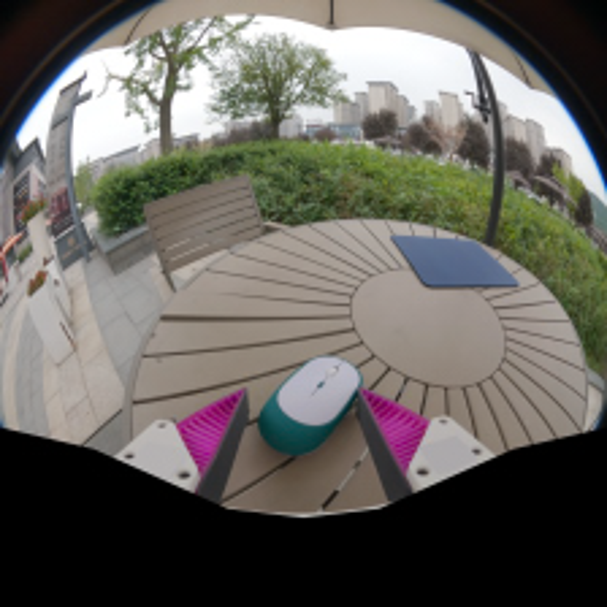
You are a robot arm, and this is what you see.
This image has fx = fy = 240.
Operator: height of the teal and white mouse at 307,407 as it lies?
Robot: 36 mm
